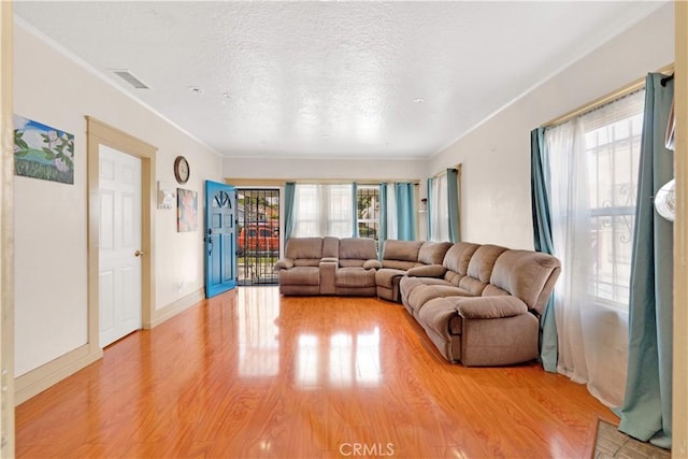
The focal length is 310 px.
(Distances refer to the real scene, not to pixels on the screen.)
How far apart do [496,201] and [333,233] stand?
3490 mm

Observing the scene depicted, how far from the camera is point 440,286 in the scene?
374cm

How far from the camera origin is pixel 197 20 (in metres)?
2.13

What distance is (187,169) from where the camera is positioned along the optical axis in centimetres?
473

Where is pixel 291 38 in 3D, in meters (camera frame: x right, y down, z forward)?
(-0.38, -1.40, 2.31)

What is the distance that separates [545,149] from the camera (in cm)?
289

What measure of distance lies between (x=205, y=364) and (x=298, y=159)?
4.54m

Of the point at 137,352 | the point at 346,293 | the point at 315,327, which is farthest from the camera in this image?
the point at 346,293

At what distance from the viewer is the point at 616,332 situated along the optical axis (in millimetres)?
2219

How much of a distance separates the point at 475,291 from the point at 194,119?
4.10 metres

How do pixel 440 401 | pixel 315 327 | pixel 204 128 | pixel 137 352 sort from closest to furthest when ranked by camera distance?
pixel 440 401
pixel 137 352
pixel 315 327
pixel 204 128

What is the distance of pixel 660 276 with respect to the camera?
1.74 m

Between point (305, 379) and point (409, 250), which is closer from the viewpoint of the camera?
point (305, 379)

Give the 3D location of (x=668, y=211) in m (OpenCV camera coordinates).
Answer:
(1.64, -0.09, 1.60)

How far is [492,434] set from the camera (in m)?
1.87

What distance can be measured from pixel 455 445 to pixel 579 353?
57.5 inches

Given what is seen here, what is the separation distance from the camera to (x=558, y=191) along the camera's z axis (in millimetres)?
2738

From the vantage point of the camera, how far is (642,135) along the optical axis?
1.86 m

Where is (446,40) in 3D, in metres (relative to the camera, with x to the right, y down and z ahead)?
(0.76, -1.41, 2.34)

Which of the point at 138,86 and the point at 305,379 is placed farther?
the point at 138,86

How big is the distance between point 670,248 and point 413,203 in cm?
492

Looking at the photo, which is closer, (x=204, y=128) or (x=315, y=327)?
(x=315, y=327)

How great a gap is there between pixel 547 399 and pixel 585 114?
7.12 ft
